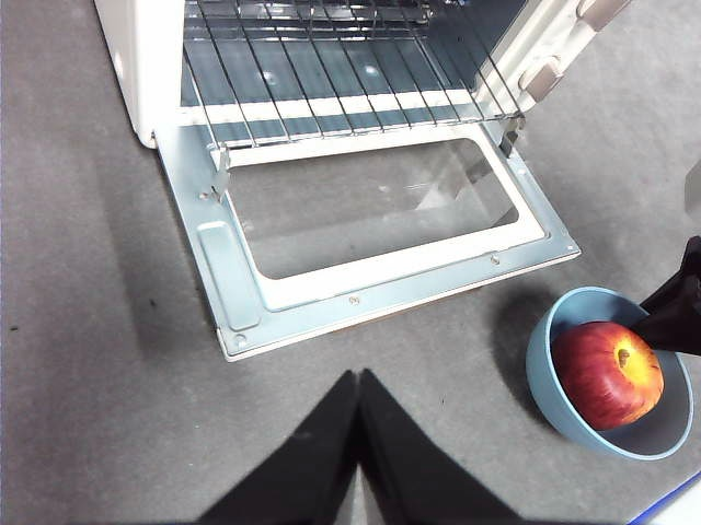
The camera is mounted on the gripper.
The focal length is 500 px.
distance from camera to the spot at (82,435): 10.7 inches
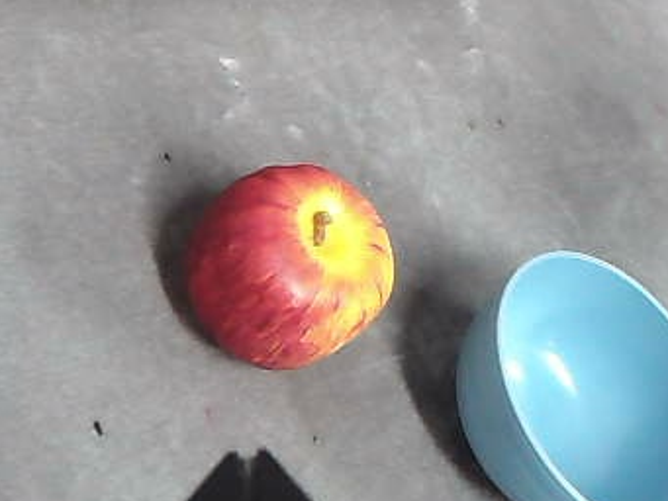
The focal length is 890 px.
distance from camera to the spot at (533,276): 15.5 inches
